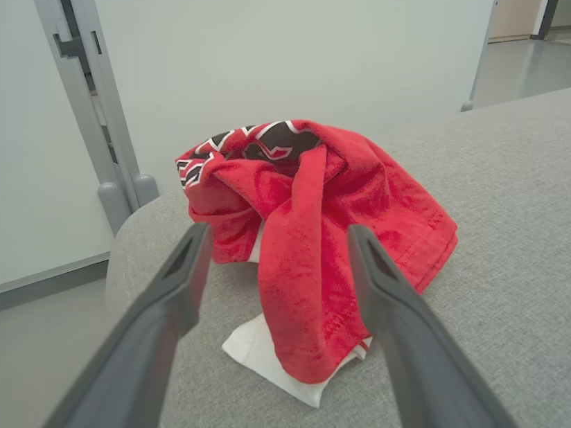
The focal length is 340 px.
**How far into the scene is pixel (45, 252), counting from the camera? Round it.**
66 cm

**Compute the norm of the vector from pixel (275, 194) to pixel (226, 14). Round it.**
55 cm

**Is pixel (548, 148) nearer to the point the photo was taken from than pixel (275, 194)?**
No

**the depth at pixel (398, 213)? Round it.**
23 cm

